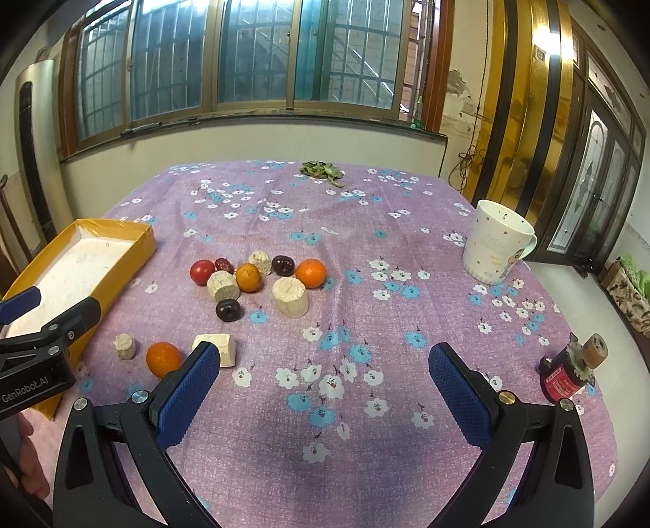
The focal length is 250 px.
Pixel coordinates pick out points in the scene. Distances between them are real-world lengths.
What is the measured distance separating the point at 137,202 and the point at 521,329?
76.4cm

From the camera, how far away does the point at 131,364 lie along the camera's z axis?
0.591 ft

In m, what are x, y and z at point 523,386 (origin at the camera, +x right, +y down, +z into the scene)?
(0.218, 0.126, 0.184)

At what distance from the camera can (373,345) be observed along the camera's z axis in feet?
0.769

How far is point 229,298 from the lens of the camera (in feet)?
0.837

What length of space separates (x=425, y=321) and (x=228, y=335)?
0.676 ft

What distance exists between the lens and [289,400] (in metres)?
0.184

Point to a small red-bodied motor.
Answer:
(567,372)

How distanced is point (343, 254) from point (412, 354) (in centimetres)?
16.8

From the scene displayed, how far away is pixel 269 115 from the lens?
3.613ft

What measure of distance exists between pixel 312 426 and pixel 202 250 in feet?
0.884

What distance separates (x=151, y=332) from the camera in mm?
215

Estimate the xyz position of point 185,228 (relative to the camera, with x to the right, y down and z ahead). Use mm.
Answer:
(-230, -71, 370)

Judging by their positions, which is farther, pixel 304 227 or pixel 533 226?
pixel 533 226

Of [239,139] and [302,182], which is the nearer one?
[302,182]

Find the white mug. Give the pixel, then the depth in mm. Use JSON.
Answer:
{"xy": [498, 247], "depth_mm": 279}

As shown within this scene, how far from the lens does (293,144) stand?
1208mm

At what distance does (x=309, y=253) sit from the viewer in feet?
1.105

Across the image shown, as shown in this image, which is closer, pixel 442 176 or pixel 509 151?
pixel 509 151
